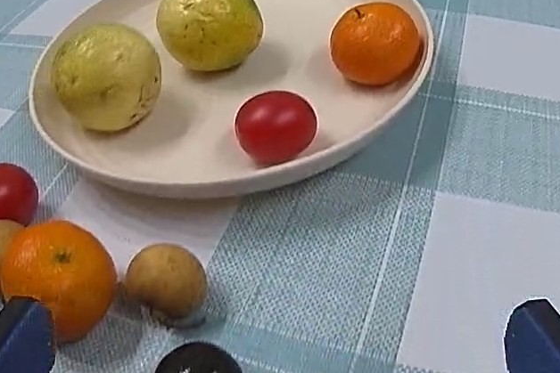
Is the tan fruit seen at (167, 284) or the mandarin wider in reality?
the mandarin

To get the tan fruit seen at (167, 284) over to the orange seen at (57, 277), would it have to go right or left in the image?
left

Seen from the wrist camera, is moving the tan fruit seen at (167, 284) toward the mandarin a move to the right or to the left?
right

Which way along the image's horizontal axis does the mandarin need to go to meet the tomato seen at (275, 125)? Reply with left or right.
left

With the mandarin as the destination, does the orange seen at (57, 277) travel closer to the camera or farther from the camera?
farther

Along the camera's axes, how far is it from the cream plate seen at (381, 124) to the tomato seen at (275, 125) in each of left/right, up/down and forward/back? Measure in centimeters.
left 3.9 centimetres / down 0.0 centimetres / forward 0.9 centimetres

